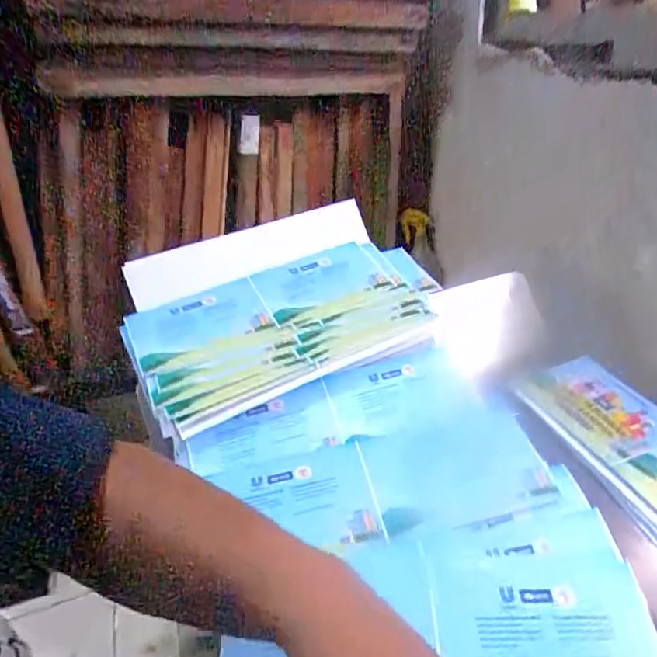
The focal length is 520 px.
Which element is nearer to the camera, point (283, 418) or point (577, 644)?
point (577, 644)

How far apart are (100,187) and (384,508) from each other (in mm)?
425

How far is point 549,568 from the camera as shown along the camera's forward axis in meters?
0.399

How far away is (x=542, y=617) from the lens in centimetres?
37.4

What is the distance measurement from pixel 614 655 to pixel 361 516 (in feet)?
0.662

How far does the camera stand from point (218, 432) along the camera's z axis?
0.532m

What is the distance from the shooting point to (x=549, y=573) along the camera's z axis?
0.396m

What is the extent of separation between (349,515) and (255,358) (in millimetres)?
200

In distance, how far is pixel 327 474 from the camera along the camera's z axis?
1.561ft

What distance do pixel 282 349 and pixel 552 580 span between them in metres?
0.328

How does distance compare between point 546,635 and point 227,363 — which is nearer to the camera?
point 546,635

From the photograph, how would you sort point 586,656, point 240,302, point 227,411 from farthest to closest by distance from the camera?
point 240,302 > point 227,411 > point 586,656

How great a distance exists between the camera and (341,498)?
45.6 cm

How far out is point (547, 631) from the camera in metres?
0.369

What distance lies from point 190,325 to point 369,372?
220 mm

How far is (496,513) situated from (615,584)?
95mm

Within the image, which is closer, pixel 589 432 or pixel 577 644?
pixel 577 644

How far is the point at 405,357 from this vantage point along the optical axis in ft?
1.934

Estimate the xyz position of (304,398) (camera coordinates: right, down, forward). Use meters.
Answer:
(-0.025, 0.075, 0.553)

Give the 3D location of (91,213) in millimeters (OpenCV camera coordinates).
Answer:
(-272, -131, 591)

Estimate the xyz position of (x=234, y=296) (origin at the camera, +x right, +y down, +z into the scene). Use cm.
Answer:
(-11.5, -3.9, 62.8)

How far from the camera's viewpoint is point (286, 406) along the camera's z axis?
551 millimetres

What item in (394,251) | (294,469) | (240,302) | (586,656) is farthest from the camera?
(394,251)
